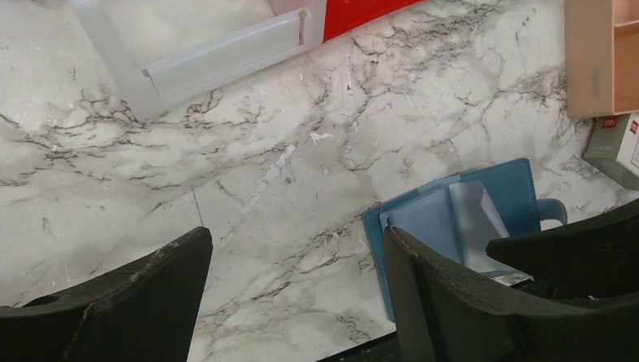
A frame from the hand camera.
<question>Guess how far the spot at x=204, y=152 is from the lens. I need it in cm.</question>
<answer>22.9 centimeters</answer>
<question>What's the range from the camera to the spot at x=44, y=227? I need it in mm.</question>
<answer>195 millimeters</answer>
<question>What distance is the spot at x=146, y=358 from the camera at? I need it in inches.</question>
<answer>3.4 inches</answer>
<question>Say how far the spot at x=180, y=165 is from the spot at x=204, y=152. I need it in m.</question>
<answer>0.018 meters</answer>
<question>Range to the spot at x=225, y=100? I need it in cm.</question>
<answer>23.2 centimeters</answer>
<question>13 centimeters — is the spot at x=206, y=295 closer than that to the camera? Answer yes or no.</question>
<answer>no</answer>
